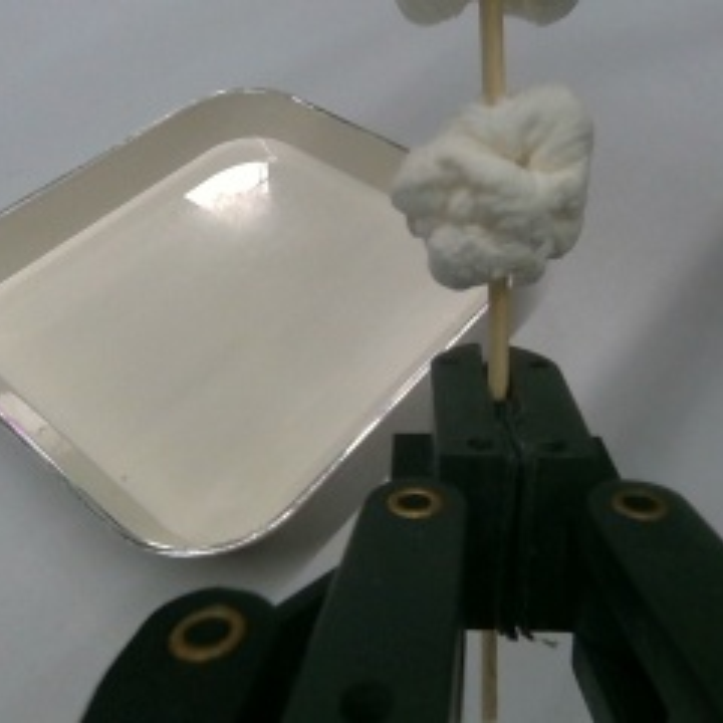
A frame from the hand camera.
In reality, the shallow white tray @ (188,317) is 149 millimeters wide.
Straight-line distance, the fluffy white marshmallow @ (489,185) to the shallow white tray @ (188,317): 146 millimeters.
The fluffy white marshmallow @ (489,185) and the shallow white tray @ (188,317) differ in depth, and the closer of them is the fluffy white marshmallow.
